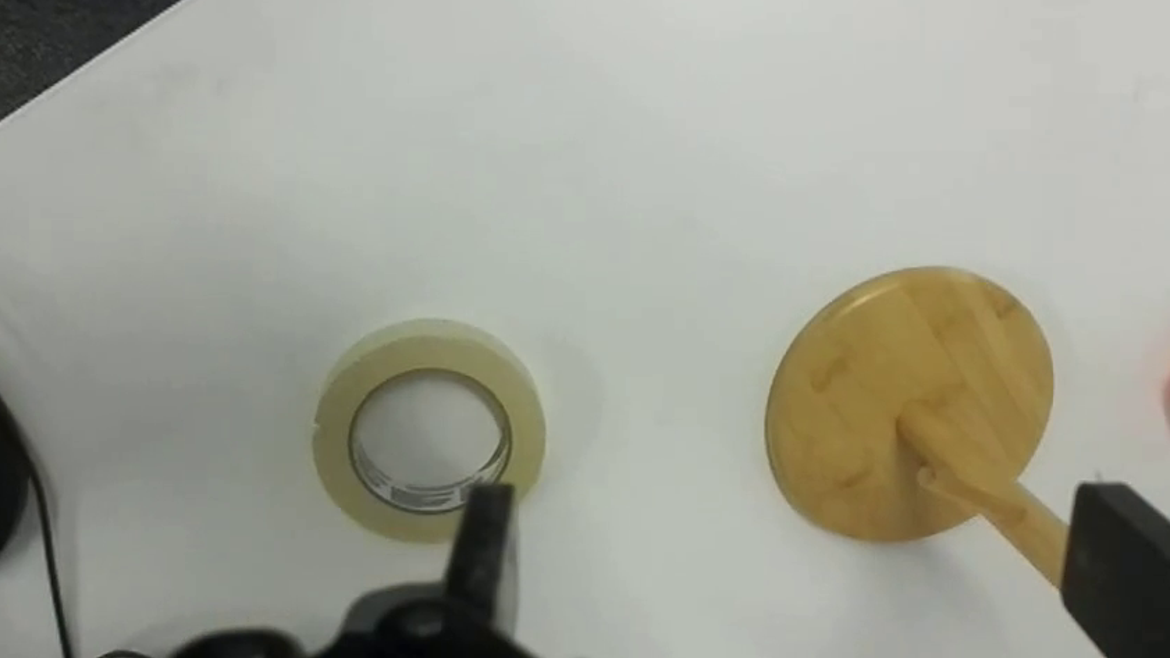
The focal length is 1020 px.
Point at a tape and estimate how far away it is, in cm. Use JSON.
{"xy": [409, 512], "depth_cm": 53.2}
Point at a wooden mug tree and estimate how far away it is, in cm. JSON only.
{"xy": [916, 376], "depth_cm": 55.3}
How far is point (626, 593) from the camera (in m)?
0.60
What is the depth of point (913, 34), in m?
0.49
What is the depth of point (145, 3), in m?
1.13
